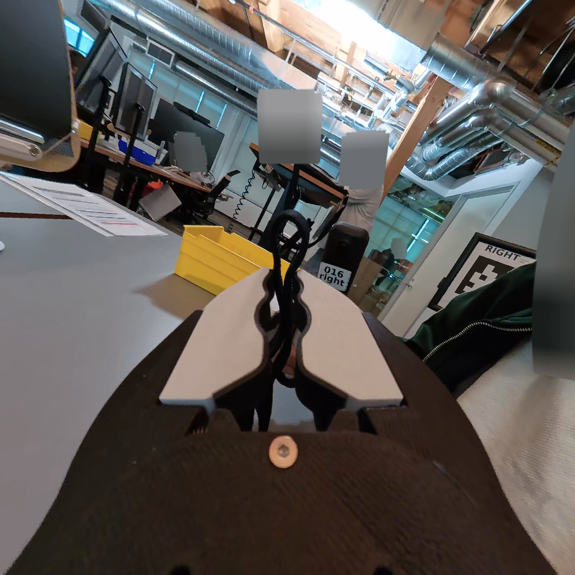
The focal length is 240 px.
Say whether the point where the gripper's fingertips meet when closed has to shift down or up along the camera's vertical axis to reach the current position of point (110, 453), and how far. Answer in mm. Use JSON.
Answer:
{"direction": "down", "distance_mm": 46}

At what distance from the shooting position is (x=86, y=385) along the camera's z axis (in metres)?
0.21

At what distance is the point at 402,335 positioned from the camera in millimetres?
3404

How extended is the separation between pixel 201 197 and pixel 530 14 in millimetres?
4020

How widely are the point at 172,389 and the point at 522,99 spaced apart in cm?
293.8

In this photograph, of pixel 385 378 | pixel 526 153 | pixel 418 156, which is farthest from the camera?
pixel 418 156

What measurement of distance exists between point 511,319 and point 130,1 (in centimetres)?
729.6

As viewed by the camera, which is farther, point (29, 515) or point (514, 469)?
point (514, 469)

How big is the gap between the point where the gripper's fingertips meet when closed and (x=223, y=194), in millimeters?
5019

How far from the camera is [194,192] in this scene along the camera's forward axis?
3709 millimetres

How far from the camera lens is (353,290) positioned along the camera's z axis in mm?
4647

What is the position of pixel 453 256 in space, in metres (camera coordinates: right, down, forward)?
(2.159, -0.398, 3.130)

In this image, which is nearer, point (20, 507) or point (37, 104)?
point (20, 507)

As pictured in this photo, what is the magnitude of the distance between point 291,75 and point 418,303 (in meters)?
4.18

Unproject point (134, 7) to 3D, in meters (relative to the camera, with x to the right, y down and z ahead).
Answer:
(-2.774, -5.073, 4.368)

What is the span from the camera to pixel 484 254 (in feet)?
2.74

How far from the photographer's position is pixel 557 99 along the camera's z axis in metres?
1.93

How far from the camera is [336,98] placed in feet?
13.32

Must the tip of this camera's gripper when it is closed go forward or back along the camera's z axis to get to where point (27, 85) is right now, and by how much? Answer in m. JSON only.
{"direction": "forward", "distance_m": 0.114}

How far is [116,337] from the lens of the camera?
0.28 metres

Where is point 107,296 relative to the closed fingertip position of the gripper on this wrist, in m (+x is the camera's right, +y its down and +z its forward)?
(-0.246, 0.023, 0.188)

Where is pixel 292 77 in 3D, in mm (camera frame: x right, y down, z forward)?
(77, -3477, 3999)

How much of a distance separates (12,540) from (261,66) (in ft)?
17.80

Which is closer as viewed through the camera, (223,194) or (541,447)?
(541,447)

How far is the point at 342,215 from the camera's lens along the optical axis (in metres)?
2.00

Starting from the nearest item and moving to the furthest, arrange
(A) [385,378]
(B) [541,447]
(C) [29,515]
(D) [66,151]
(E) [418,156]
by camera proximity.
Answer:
(A) [385,378]
(C) [29,515]
(B) [541,447]
(D) [66,151]
(E) [418,156]

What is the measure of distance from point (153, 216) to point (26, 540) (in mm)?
3444
